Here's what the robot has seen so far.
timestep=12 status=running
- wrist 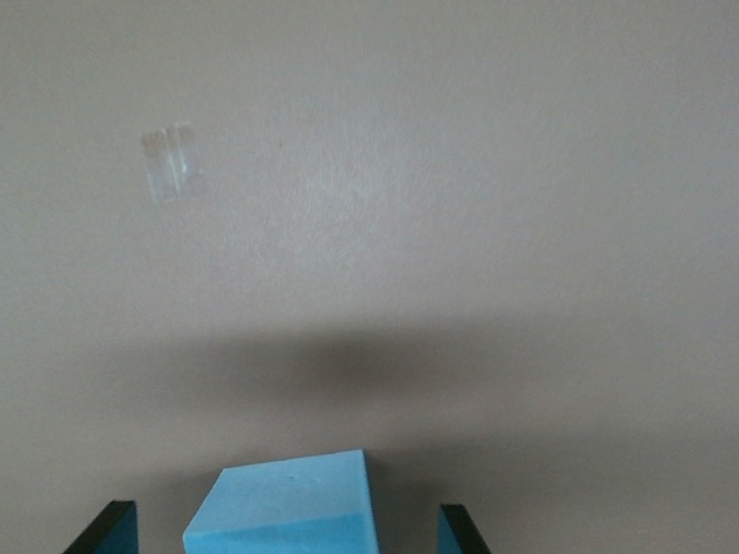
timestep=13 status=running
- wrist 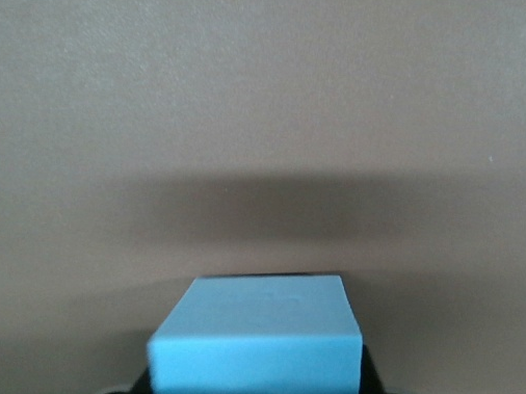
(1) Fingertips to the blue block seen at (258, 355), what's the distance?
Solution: From the fingertips, the distance to the blue block seen at (258, 355) comes to 5.2 centimetres.
